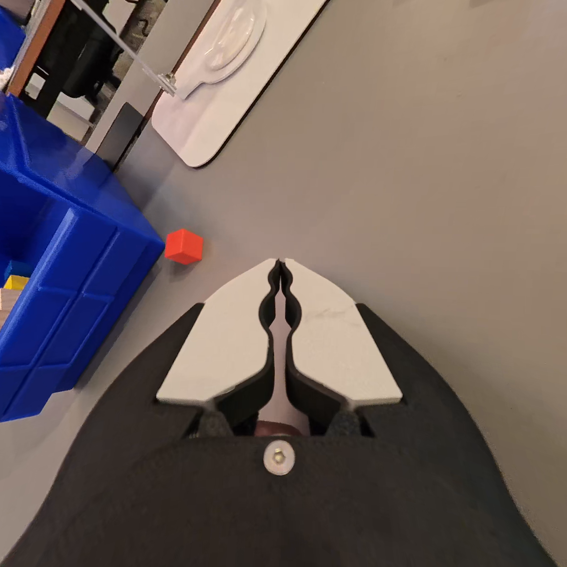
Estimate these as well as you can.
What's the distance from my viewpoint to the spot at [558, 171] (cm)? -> Roughly 10.4cm
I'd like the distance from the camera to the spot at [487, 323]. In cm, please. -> Roughly 10.5cm
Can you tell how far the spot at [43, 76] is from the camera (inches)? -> Roughly 58.9in
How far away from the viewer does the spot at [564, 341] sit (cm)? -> Roughly 9.2cm
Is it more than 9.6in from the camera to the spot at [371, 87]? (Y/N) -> N
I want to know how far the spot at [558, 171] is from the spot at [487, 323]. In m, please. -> Roughly 0.068m
